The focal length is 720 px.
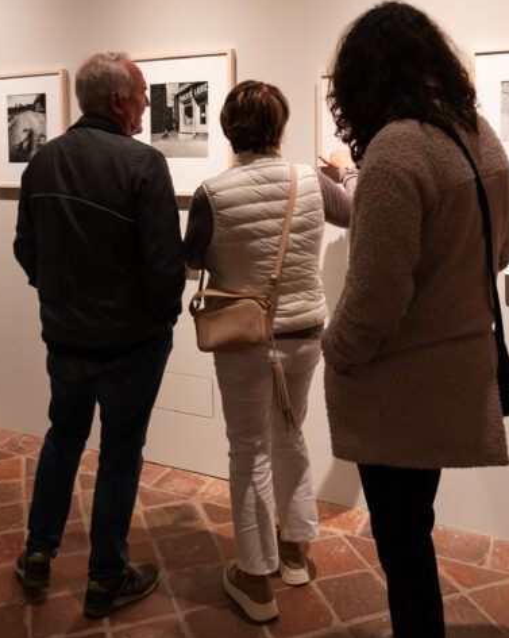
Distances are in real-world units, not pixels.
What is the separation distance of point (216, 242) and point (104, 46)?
1.95 meters

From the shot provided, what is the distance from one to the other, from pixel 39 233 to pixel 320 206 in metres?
0.99

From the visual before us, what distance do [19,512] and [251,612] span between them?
4.68ft

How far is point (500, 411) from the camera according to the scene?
1.75 metres

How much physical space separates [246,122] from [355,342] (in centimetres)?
102

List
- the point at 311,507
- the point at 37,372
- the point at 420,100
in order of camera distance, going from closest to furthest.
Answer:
the point at 420,100, the point at 311,507, the point at 37,372

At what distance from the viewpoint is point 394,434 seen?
172 cm

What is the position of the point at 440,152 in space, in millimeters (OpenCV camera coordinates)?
(409, -366, 1573)

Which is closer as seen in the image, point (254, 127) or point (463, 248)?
point (463, 248)

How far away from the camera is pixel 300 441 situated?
110 inches

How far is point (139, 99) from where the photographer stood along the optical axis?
2507 millimetres

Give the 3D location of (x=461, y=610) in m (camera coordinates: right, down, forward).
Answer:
(0.78, 1.09, 2.77)

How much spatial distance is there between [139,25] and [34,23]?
29.9 inches

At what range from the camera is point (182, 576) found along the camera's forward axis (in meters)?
3.00

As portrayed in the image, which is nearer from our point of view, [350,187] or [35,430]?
[350,187]

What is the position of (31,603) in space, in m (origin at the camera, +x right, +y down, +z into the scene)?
(-0.86, 1.09, 2.79)

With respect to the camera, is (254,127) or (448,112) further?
(254,127)

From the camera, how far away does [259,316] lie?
242cm

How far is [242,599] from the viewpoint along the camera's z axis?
2.72 meters

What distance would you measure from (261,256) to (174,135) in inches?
58.3

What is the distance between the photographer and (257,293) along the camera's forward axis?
2.47 m

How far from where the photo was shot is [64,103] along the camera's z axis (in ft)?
13.0

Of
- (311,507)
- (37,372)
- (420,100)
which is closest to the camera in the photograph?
(420,100)
